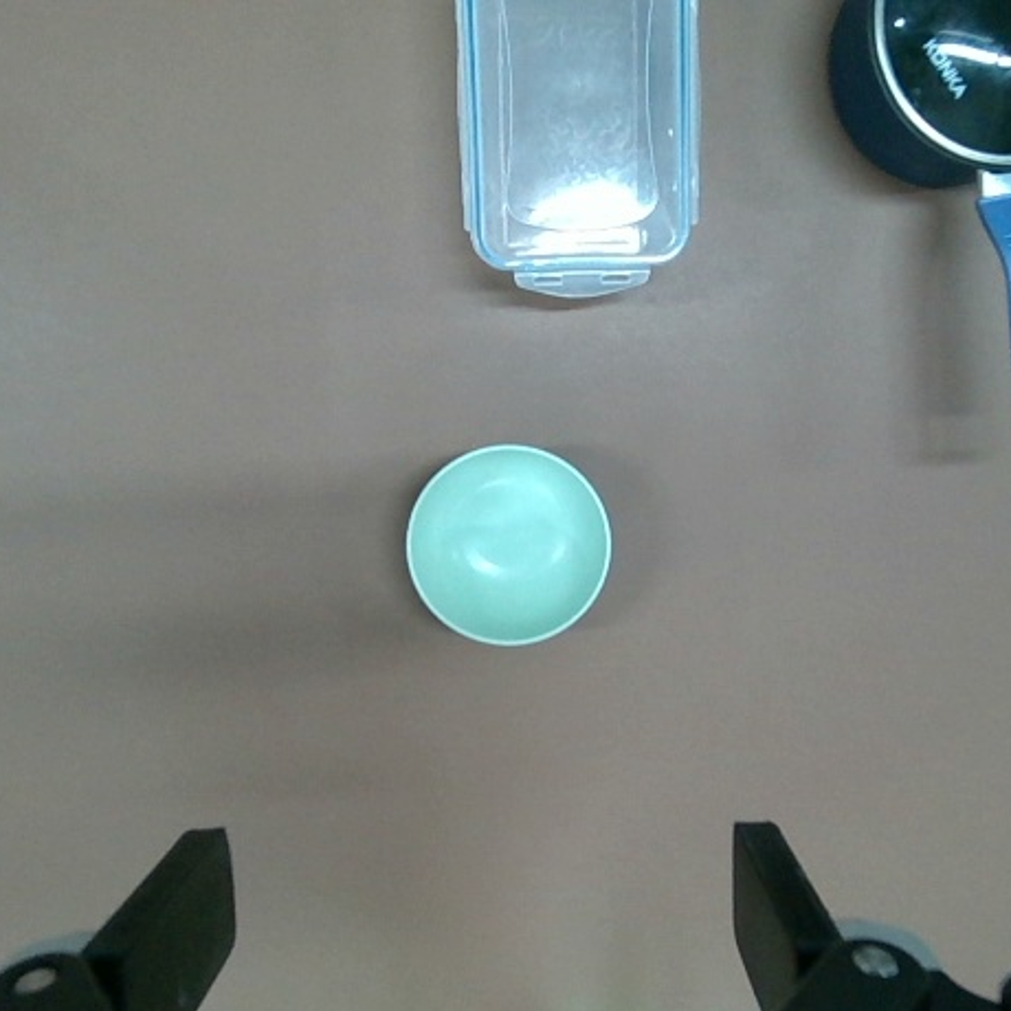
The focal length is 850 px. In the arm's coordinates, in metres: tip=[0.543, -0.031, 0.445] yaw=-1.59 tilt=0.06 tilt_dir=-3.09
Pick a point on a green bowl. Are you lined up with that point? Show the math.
Green bowl: at (506, 528)
Going straight down, the gripper lands at: (514, 509)
Gap right in the image ~ -0.006 m
Gap up in the image ~ -0.013 m
Image right, in the arm's axes = (cos(yaw), sin(yaw)) = (cos(-1.59), sin(-1.59)) = (-0.019, -1.000)
Image up, in the arm's axes = (-sin(yaw), cos(yaw)) = (1.000, -0.019)
Move = gap right * image right + gap up * image up = -0.006 * (-0.019, -1.000) + (-0.013) * (1.000, -0.019) = (-0.013, 0.006) m
Target = tip + move = (0.543, -0.031) + (-0.013, 0.006) = (0.530, -0.025) m
Distance to move = sqrt((-0.013)**2 + 0.006**2) = 0.014 m
Lined up (within 0.02 m)? 0.014 < 0.02, so yes
